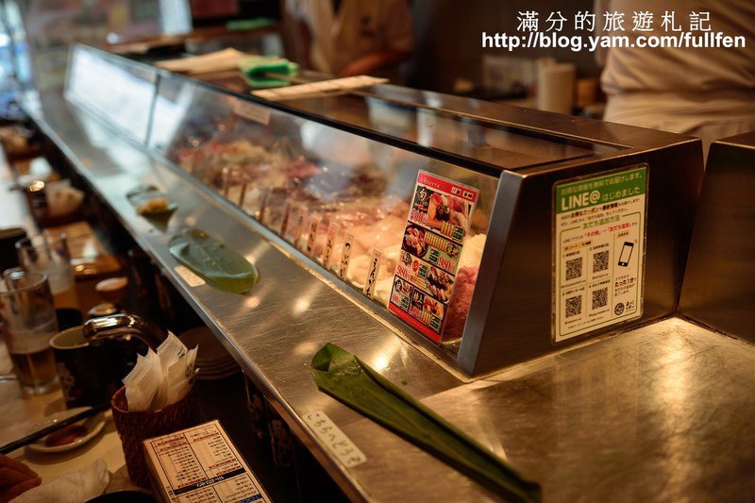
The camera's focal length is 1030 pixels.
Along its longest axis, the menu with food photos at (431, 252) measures 0.18 metres.
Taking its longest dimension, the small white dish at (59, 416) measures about 0.12 metres.
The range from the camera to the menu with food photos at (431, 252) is 1.24 metres.
